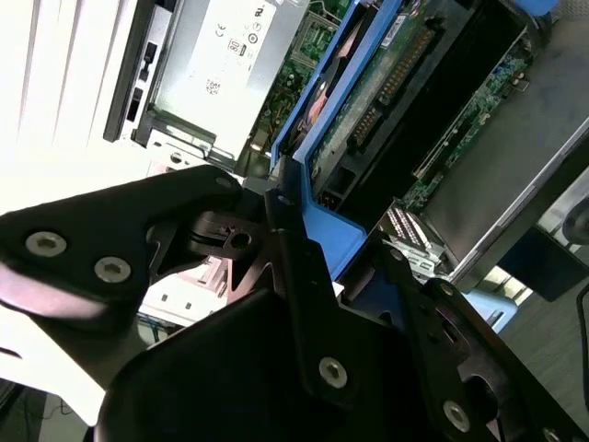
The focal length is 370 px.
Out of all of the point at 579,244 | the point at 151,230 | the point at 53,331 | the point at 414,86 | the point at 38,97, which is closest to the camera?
the point at 53,331

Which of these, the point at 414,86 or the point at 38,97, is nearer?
the point at 414,86

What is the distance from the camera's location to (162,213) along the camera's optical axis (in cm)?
8.6

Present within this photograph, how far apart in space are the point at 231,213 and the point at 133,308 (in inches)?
1.72

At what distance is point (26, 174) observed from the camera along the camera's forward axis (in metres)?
0.47

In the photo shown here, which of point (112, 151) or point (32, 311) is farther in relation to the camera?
point (112, 151)

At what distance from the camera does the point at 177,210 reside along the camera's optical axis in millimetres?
90

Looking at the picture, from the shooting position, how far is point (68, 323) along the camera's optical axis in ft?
0.21

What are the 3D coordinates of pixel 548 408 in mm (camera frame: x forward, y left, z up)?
(86, -61, -45)

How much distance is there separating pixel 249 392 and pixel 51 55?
47.8 centimetres

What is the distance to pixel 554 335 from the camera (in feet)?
6.09

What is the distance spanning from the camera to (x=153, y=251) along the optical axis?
3.58 inches

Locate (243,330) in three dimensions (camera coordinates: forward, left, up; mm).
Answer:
(72, 10, -22)

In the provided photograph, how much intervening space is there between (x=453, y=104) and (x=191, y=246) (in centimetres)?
9.1

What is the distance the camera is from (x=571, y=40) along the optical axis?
0.36 meters

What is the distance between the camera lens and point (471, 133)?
1.435ft

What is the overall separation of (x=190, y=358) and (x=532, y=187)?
1.106 feet

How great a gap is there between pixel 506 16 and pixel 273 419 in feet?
0.39

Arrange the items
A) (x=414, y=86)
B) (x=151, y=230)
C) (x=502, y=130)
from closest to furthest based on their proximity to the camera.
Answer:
(x=151, y=230) < (x=414, y=86) < (x=502, y=130)

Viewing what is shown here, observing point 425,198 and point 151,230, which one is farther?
point 425,198

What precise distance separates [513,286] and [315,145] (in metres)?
0.56

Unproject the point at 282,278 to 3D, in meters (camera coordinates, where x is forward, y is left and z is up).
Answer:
(0.083, 0.002, -0.014)

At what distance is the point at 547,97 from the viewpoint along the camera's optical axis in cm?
35.3
